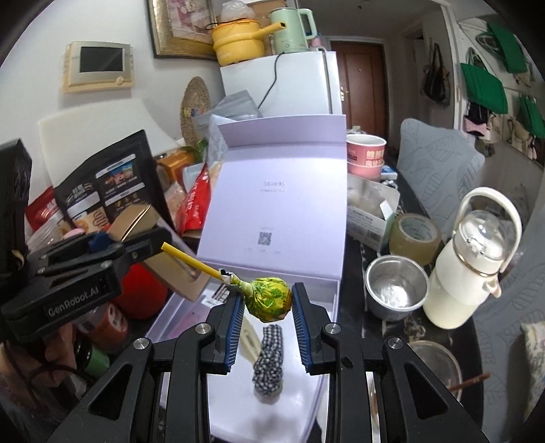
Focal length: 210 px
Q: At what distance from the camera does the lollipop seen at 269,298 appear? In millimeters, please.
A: 106
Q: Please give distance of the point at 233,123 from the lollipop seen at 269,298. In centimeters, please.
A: 32.0
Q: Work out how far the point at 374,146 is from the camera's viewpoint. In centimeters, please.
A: 31.7
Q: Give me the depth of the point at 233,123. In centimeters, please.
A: 32.7
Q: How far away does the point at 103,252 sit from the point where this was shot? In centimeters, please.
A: 10.5
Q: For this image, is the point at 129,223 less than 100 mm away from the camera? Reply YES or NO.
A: NO
